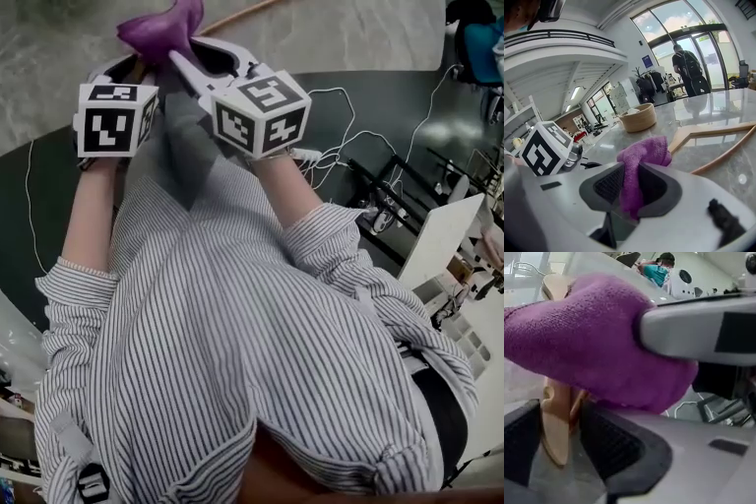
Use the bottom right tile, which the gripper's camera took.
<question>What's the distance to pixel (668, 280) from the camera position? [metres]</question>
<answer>1.539</answer>
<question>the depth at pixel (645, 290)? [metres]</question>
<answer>0.554</answer>
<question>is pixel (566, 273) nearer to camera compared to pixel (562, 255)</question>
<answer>Yes</answer>
